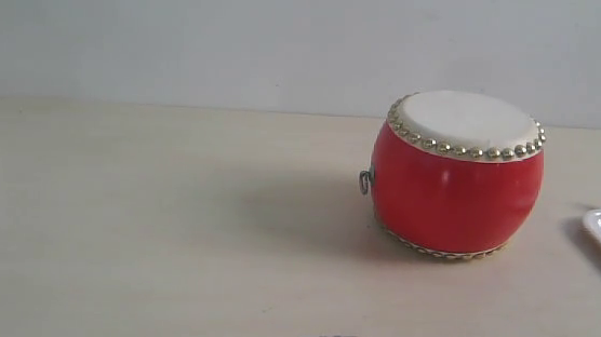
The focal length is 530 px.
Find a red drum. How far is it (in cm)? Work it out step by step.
Position in the image: (457, 174)
Opposite edges: (376, 139), (533, 207)
Apparent span = √((533 - 376)² + (207 - 139)²) = 171 px
Actual span ≈ 13.5 cm
Depth = focal length × actual span / apparent span = 530 × 13.5 / 171 = 41.8 cm
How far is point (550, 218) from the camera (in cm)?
50.5
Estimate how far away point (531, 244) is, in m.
0.467
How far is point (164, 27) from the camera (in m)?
0.600
